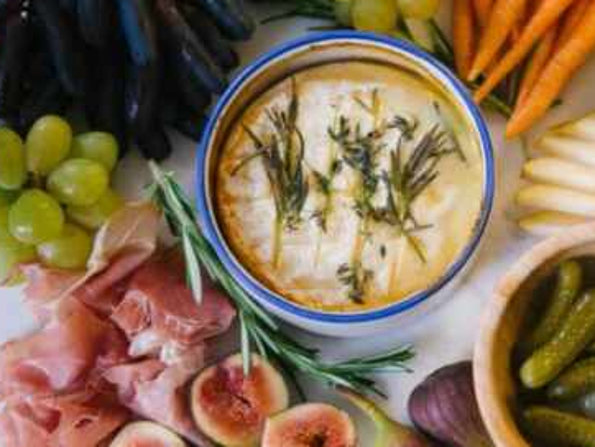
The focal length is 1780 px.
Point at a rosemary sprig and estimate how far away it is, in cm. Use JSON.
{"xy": [253, 316], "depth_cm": 73.9}
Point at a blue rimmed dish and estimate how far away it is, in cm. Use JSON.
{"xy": [272, 78], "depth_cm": 74.2}
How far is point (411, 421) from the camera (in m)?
0.745
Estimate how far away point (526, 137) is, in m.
0.775
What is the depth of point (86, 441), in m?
0.739
